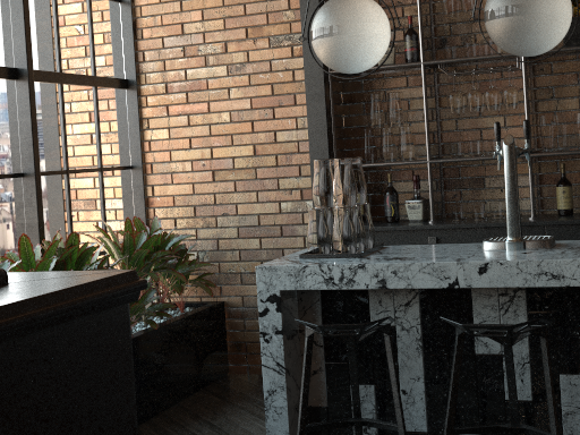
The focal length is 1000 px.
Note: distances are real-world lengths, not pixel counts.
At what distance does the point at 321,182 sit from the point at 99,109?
2.22 metres

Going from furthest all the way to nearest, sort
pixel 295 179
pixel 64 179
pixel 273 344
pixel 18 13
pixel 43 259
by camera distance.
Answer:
1. pixel 295 179
2. pixel 64 179
3. pixel 18 13
4. pixel 43 259
5. pixel 273 344

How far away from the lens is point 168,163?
6377 mm

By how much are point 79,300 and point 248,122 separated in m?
4.59

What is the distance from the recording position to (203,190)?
6.31 meters

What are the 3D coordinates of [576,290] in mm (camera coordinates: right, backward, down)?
(1095, -3935, 278)

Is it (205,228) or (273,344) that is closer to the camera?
(273,344)

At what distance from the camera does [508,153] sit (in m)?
4.11

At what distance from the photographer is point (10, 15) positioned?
522cm

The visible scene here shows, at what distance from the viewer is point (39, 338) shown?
157cm

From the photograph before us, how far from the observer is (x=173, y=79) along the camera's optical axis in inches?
248

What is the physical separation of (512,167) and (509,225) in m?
0.24

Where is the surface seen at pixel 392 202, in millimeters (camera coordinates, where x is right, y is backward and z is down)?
(611, -6059, -93)

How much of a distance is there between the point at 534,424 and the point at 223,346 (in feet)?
8.58

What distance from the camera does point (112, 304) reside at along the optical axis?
1.76 meters

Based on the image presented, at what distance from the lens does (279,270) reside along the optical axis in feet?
13.5

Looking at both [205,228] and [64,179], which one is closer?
[64,179]

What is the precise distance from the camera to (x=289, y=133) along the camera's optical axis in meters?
6.09

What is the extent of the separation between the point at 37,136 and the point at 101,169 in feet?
2.62

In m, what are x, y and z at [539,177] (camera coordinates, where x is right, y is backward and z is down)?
(1.48, -6.03, -0.24)

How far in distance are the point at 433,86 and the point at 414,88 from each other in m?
0.14

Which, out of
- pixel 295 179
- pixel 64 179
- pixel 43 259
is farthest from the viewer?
pixel 295 179
